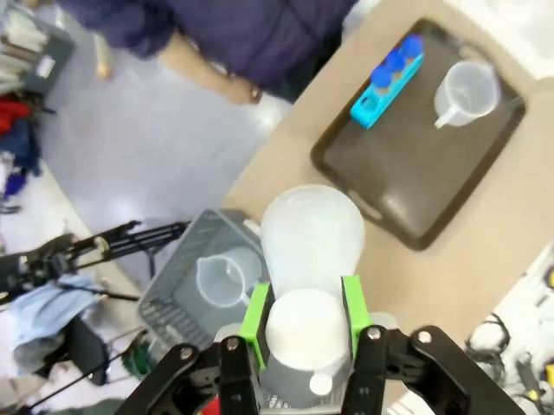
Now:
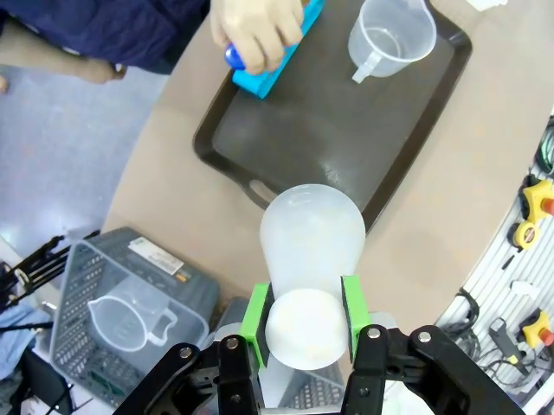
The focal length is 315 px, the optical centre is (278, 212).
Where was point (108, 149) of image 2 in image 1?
[201, 152]
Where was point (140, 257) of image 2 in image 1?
[251, 231]
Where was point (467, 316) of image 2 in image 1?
[498, 345]
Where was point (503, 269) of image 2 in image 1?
[536, 306]
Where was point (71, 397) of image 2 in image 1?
[107, 370]
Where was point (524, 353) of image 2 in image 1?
[543, 391]
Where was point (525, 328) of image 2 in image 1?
[548, 367]
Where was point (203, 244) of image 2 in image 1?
hidden
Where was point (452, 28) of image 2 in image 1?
[512, 94]
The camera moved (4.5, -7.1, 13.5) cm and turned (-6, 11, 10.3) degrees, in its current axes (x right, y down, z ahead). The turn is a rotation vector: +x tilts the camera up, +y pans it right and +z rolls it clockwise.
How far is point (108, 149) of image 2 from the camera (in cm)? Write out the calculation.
Match in image 1: (201, 152)
Lens distortion: too large to triangulate
Depth by eye ≈ 136.8 cm
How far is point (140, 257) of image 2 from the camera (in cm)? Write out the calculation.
Match in image 1: (251, 231)
Lens distortion: too large to triangulate
Depth by eye ≈ 42.3 cm
